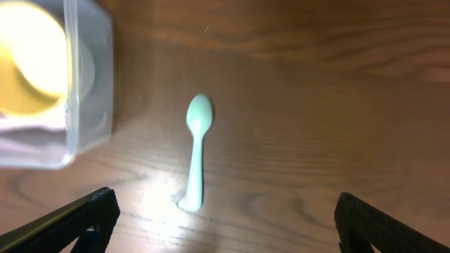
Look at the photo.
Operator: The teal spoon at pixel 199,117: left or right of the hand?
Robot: left
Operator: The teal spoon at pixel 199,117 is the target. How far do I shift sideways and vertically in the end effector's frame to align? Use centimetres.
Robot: left: 3.2 cm, down: 4.1 cm
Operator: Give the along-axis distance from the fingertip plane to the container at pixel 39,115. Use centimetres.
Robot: 15.8 cm
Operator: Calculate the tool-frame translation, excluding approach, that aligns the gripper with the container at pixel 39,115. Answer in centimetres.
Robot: left: 20.3 cm, down: 2.2 cm
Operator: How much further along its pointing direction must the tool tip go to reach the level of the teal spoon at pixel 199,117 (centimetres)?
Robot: 20.0 cm
